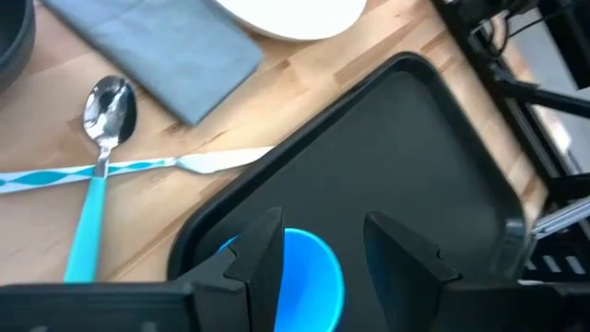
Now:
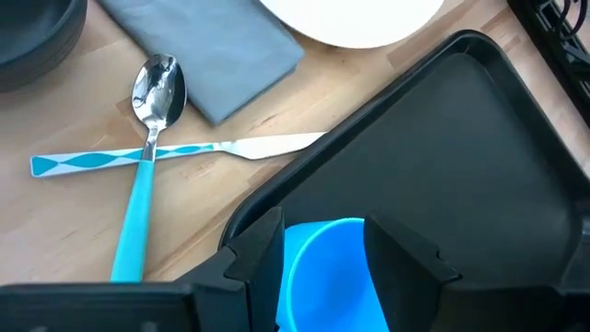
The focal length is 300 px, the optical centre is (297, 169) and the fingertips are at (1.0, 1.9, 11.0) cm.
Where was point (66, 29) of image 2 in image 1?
[20, 52]
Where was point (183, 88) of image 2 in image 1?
[136, 107]
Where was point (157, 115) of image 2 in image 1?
[109, 134]
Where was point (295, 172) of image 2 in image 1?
[244, 185]
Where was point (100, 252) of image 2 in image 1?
[49, 266]
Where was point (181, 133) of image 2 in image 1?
[133, 150]
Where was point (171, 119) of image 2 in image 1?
[122, 137]
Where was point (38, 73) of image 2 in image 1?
out of view
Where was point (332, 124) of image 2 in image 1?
[280, 138]
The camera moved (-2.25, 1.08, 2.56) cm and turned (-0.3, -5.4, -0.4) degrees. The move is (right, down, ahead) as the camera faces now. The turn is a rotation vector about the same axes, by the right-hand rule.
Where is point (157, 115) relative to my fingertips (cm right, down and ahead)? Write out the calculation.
In image 1: (109, 134)
Lens distortion: small
Without the rotation = (109, 134) rotated by (0.3, 5.4, 0.4) degrees = (146, 133)
Shift in y = 133 − 115 = 18 px
Pixels from centre = 133 − 169 = -36 px
Depth = (focal length × move down − pixels from centre × move ahead) / shift = (300 × 1.08 − (-36) × 2.56) / 18 = (324 − (-92.16)) / 18 = 416.16 / 18 = 23.1 cm
Right of the camera = (x − centre x) × depth / focal length = (157 − 297) × 23.1 / 300 = -10.8 cm
Down from the camera = (y − centre y) × depth / focal length = (115 − 169) × 23.1 / 300 = -4.2 cm
Offset = (right, down, depth) − fingertips = (-10.8, -4.2, 23.1) − (1.0, 1.9, 11.0) = (-11.8, -6.1, 12.1) cm
Would the fingertips close on that exact spot? no
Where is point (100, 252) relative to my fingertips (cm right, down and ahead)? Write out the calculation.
In image 1: (49, 266)
Lens distortion: small
Without the rotation = (49, 266) rotated by (0.3, 5.4, 0.4) degrees = (93, 256)
Shift in x = 93 − 100 = -7 px, too small to triangulate
Depth ≈ 20.8 cm
Right of the camera ≈ -13.9 cm
Down from the camera ≈ 5.8 cm
Offset = (right, down, depth) − fingertips = (-13.9, 5.8, 20.8) − (1.0, 1.9, 11.0) = (-14.9, 3.9, 9.8) cm
Would the fingertips close on that exact spot? no
